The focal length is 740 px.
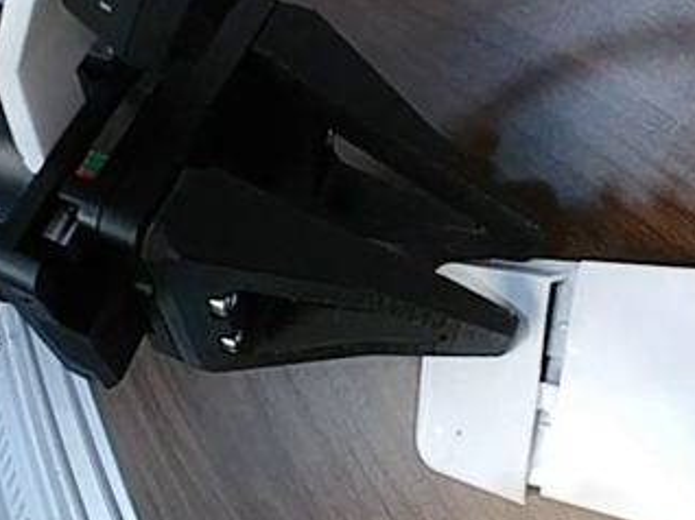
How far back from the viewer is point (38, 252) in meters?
0.13

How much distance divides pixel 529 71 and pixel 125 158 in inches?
4.49

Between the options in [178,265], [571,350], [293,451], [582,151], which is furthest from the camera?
[293,451]

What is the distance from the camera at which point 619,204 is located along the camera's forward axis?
0.17 meters

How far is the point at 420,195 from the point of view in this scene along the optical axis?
186 mm

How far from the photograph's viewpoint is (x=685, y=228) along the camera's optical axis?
0.16m

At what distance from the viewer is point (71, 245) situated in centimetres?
13.8

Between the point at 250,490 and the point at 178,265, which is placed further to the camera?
the point at 250,490

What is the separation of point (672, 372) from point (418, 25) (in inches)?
5.47

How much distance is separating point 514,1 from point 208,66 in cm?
9.9

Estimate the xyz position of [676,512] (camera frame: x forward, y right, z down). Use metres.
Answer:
(0.136, 0.066, 0.053)

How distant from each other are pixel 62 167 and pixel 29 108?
15 mm

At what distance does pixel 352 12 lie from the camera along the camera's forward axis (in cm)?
25.1

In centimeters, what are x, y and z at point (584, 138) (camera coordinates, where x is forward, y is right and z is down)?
(18.2, 6.1, -3.0)

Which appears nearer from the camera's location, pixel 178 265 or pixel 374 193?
pixel 178 265

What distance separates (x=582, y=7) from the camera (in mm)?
186

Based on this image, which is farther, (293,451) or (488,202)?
(293,451)

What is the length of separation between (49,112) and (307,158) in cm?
6.5

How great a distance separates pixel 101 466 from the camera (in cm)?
32.9

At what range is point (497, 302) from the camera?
0.17 meters

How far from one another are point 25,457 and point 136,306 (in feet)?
0.93

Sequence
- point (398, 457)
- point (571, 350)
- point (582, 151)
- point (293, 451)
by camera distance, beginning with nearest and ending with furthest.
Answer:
point (571, 350) → point (582, 151) → point (398, 457) → point (293, 451)

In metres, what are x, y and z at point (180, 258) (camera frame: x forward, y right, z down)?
(0.133, -0.030, 0.000)
